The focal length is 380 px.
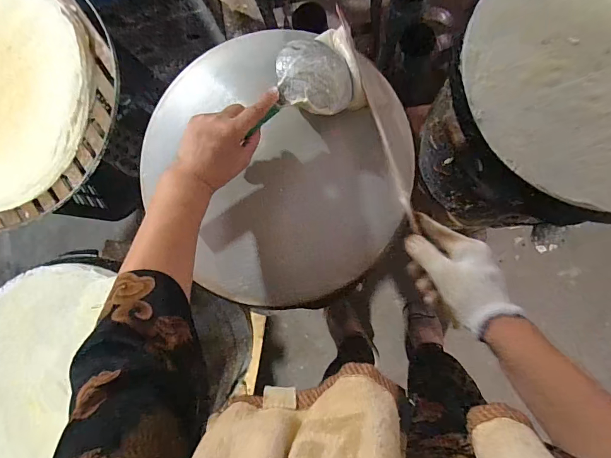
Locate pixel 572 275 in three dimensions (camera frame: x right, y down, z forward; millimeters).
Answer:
(751, 131, 1080)

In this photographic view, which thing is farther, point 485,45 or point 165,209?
point 485,45

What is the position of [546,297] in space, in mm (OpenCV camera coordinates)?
(687, 196, 1093)

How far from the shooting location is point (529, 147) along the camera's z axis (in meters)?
0.465

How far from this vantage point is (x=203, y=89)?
0.529 metres

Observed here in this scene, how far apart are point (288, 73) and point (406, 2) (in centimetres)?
53.3

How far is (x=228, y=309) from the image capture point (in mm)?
758

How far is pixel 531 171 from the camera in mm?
467

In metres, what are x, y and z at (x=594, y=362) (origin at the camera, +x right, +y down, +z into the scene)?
(0.770, 0.357, 1.027)

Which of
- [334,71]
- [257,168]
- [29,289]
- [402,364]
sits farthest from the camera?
[402,364]

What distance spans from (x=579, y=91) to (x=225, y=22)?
1.076m

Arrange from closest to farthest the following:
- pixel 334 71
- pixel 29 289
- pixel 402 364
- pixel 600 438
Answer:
pixel 600 438 < pixel 334 71 < pixel 29 289 < pixel 402 364

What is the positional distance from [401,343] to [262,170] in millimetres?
913

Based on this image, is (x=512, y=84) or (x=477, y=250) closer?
(x=477, y=250)

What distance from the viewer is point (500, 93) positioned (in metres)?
0.469

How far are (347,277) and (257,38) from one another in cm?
34.7

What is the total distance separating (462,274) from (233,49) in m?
0.414

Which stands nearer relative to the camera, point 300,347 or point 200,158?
point 200,158

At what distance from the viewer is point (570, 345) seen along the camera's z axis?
1.061 metres

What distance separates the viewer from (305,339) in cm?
125.9

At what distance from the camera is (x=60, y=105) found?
0.516 meters

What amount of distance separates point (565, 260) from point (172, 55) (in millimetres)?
1284

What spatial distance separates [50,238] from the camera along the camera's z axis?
137.8 cm
